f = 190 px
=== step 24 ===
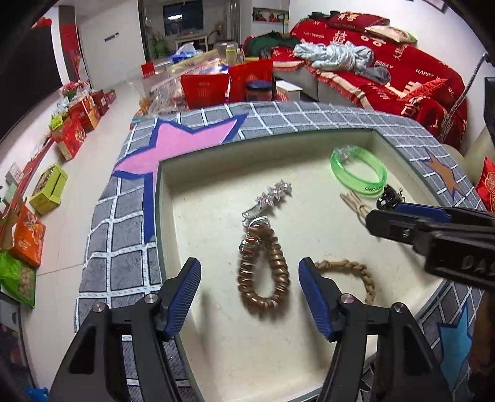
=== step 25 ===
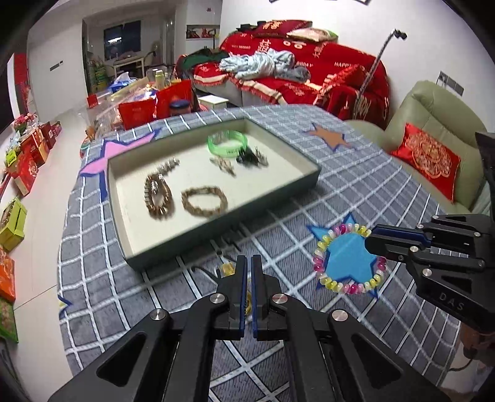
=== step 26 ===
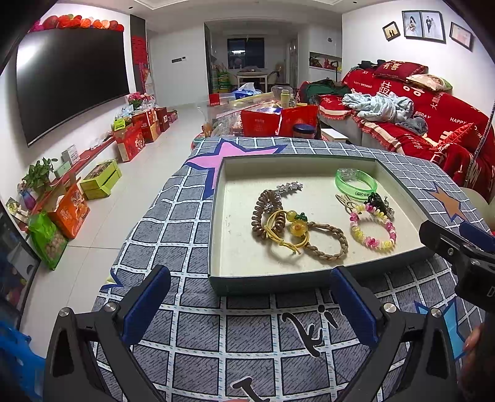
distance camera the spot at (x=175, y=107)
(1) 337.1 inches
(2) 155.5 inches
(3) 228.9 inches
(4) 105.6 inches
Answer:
2
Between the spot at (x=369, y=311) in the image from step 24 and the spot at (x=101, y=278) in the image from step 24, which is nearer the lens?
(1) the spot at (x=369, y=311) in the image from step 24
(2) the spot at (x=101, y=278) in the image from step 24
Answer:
1
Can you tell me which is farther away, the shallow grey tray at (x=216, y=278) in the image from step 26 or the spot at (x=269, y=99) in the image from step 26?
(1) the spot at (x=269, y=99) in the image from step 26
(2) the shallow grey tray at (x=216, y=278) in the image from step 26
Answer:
1
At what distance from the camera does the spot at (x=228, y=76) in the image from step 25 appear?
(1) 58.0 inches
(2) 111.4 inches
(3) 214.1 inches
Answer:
1
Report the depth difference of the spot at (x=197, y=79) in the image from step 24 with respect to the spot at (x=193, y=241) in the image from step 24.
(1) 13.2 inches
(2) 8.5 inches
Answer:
1
